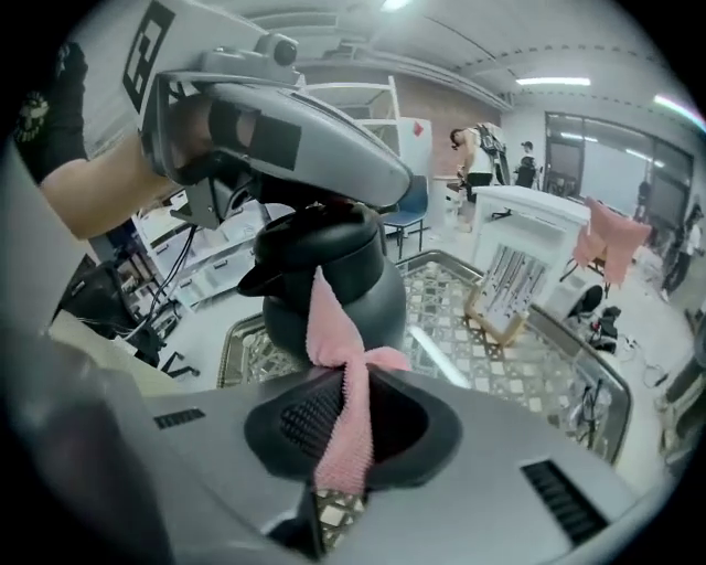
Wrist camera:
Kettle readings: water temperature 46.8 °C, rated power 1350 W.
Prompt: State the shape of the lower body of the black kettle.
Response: Rounded.

Prompt: Work out which of the black kettle near (331,276) and pixel (273,208) is closer to the camera. Answer in JSON.
Response: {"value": "black kettle near (331,276)"}

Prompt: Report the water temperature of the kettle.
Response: The water temperature of the kettle is 46.8 °C.

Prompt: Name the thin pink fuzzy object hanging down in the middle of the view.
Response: A pink cloth.

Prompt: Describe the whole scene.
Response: A fisheye view shows a gray gripper device close to a black kettle and a pink cloth, with a glass-topped table below. An arm reaches in from the left. Behind is a bright room with white furniture, a blue chair, a chair with a pink covering, and several people in the background.

Prompt: Need to know how much deeper pixel (209,356) is than pixel (267,375). Measure in centimeters. Answer in JSON.
Response: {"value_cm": 81.1}

